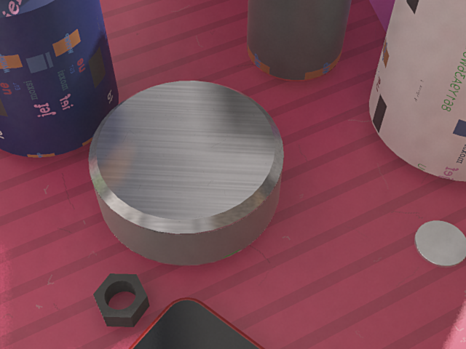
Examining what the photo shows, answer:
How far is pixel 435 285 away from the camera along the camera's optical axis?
26.9 centimetres

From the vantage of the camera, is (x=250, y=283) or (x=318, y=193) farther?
(x=318, y=193)

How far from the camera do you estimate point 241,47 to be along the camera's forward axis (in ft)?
1.171

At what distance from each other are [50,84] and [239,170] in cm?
8.9

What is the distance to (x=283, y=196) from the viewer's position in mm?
296

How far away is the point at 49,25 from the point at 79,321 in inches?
4.75

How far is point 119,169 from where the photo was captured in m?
0.261

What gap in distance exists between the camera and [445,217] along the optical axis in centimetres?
28.9

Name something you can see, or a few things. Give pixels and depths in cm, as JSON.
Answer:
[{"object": "nut", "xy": [118, 286], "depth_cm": 26.2}]

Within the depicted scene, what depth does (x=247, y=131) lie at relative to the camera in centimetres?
27.4

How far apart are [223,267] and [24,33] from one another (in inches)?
4.99

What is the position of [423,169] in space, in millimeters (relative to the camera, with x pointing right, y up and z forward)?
(91, 2, 297)

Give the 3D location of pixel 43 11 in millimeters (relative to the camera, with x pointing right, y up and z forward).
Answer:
(-73, 63, 240)

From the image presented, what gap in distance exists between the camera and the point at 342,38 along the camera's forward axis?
0.331m

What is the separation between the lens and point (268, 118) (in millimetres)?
280

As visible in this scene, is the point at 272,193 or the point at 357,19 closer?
the point at 272,193

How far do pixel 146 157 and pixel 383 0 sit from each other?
18.2 cm
